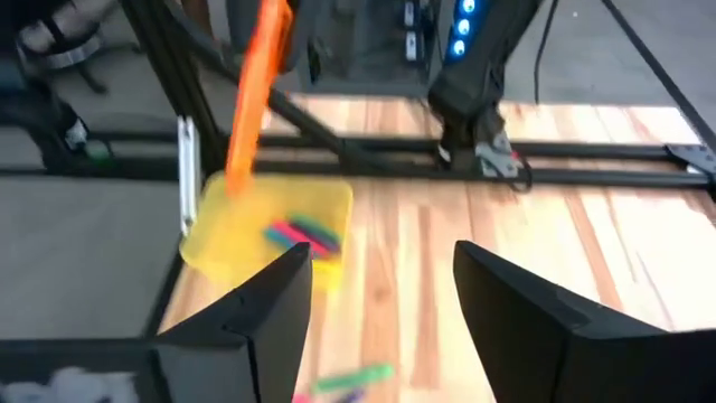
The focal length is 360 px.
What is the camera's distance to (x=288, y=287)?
0.077m

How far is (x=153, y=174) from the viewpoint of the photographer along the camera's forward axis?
1.813 feet

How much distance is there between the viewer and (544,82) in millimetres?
2040

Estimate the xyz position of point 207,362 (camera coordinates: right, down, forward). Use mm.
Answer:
(-18, 20, 45)

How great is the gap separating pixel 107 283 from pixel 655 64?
2.993m

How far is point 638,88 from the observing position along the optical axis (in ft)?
6.502

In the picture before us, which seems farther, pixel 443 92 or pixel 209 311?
pixel 443 92

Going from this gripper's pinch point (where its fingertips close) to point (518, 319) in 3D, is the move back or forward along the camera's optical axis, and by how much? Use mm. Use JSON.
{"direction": "back", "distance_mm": 34}

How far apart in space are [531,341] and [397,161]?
48.7cm

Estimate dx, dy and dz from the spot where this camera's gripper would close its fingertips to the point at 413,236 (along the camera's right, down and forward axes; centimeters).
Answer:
(6.7, 3.1, 38.0)

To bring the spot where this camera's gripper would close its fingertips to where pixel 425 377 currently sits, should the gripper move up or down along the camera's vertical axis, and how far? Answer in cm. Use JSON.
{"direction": "down", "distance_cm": 17.0}

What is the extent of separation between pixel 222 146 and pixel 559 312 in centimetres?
51.9

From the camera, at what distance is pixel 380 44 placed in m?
1.917

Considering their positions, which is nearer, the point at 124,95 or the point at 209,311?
the point at 209,311

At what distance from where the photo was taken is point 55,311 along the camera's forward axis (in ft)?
4.199

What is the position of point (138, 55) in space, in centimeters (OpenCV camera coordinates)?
(-137.8, -91.3, 229.1)

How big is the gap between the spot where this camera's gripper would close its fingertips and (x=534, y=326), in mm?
46

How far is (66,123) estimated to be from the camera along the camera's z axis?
53.7 centimetres

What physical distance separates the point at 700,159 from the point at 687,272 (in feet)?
0.638

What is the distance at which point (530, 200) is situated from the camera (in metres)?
0.519

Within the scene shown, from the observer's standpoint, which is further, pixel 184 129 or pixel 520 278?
pixel 184 129

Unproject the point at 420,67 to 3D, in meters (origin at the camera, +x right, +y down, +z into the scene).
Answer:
(0.317, -0.645, 1.782)

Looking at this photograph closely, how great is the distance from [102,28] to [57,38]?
270 millimetres

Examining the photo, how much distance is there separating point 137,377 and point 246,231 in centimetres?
47.5

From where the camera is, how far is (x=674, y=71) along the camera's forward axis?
2.067m

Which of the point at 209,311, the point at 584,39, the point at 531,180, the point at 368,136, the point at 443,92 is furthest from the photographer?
the point at 584,39

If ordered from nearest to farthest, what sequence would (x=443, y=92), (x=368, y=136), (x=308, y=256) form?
(x=308, y=256)
(x=443, y=92)
(x=368, y=136)
